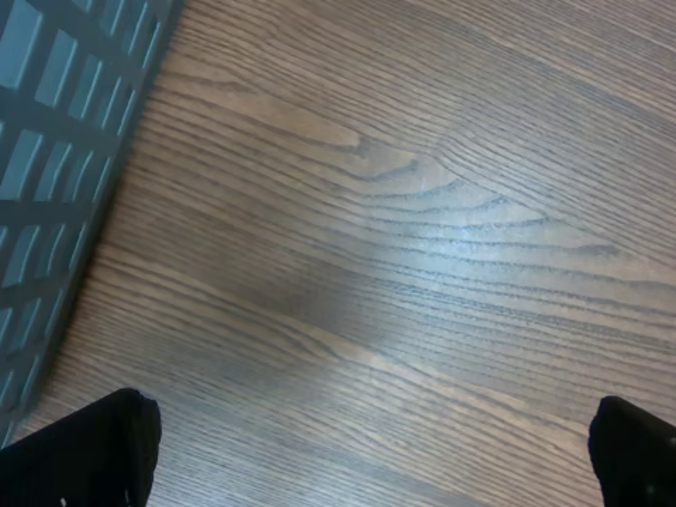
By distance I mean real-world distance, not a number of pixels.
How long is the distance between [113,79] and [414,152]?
16.8 cm

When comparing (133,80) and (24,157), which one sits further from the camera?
(133,80)

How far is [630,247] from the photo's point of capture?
0.291 metres

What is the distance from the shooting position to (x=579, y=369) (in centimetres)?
29.5

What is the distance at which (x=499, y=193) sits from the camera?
0.289m

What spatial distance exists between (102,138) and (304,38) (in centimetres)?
13.5

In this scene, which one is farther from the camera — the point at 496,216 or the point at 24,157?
the point at 496,216

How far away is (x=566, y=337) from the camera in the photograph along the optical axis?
294mm

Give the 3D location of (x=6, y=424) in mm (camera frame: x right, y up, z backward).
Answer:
(-169, -88, -245)

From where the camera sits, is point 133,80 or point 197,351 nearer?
point 133,80

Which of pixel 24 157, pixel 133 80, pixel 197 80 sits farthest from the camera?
pixel 197 80

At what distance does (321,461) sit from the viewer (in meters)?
0.297

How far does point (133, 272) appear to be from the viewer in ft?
0.954

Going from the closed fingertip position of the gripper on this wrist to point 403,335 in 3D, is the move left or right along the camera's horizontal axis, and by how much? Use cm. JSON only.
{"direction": "right", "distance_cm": 3.7}

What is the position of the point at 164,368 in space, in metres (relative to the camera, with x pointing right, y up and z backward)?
(-0.108, -0.072, -0.293)

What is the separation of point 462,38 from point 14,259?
0.267 metres

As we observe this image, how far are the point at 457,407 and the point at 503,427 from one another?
0.115 feet

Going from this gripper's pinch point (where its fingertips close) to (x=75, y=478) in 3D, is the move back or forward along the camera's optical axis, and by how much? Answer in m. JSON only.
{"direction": "back", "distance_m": 0.018}

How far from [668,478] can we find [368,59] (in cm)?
27.0

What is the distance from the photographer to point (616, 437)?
0.083 metres

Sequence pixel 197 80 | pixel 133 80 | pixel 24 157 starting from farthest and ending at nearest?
pixel 197 80
pixel 133 80
pixel 24 157

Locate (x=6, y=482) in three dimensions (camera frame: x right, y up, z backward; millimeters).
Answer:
(-44, -30, -63)

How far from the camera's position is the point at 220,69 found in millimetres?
285

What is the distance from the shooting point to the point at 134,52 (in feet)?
0.740

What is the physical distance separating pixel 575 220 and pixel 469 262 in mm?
76

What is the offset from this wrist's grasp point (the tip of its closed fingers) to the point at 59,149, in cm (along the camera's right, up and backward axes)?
(-11.6, 7.5, -9.5)

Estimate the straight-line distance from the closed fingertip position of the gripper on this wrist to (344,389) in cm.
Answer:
20.7
